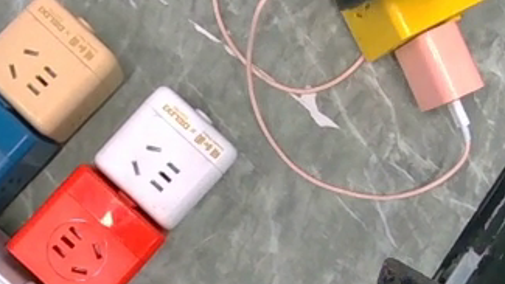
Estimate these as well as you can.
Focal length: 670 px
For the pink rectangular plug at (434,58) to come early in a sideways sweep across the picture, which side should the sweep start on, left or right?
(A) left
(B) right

B

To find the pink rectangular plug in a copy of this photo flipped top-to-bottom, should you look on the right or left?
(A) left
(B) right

B

